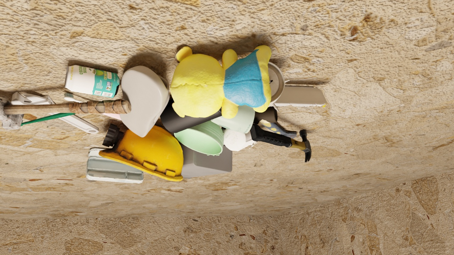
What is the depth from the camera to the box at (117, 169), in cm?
117.7
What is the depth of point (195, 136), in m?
0.91
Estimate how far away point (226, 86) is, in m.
0.61
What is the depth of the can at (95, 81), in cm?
68.7
